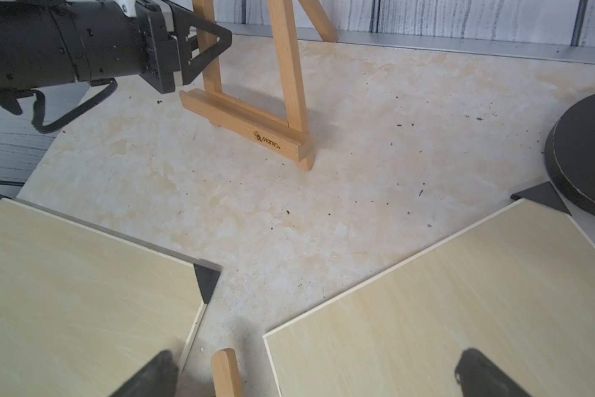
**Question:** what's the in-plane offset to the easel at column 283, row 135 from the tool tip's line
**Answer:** 1.6 inches to the left, 0.2 inches up

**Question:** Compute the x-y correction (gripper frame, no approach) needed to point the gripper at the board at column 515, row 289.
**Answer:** 6.5 inches to the right, 3.6 inches down

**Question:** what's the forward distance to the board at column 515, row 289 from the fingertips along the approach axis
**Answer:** 4.8 inches

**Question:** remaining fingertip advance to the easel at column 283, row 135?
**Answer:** 8.7 inches

